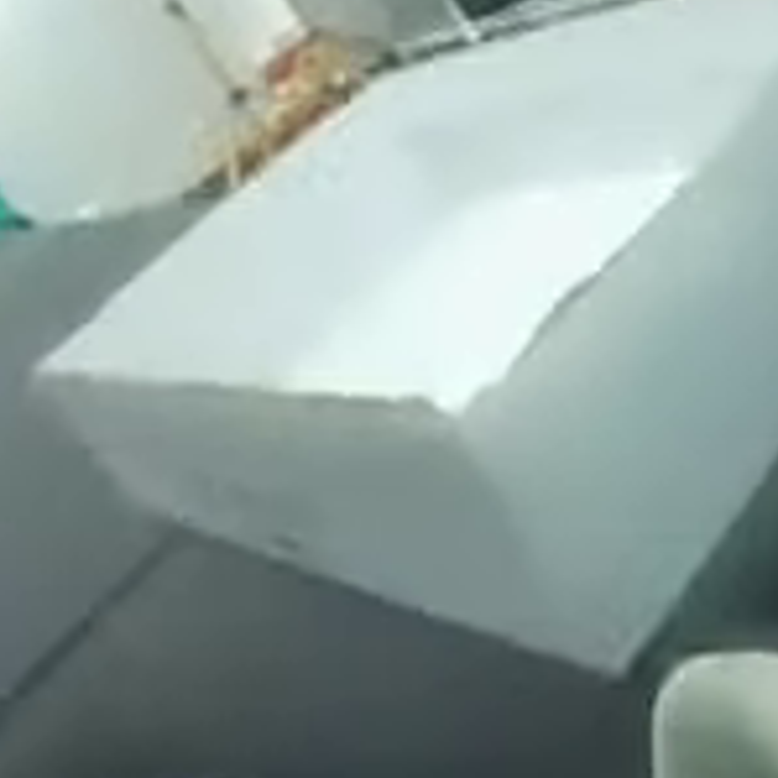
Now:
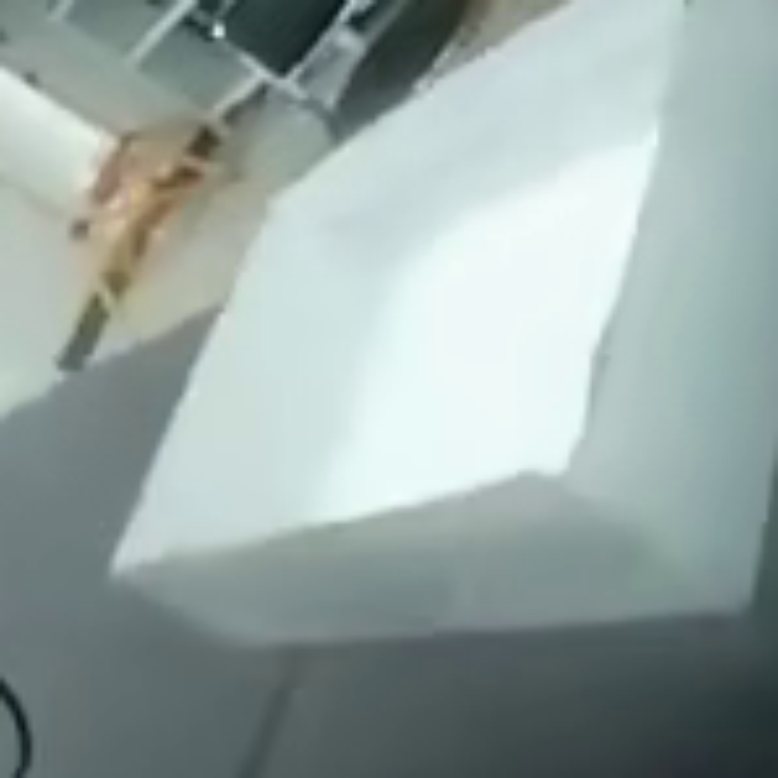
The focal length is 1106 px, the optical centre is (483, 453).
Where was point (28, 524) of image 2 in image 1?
[31, 325]
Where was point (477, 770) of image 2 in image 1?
[263, 722]
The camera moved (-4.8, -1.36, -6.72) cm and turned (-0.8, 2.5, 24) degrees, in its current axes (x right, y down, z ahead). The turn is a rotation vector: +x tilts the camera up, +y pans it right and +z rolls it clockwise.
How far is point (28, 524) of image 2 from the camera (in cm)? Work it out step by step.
In image 1: (31, 325)
Lens distortion: too large to triangulate
Depth by eye ≈ 125.1 cm
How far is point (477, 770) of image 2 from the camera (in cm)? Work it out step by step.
In image 1: (263, 722)
Lens distortion: too large to triangulate
Depth by eye ≈ 45.4 cm
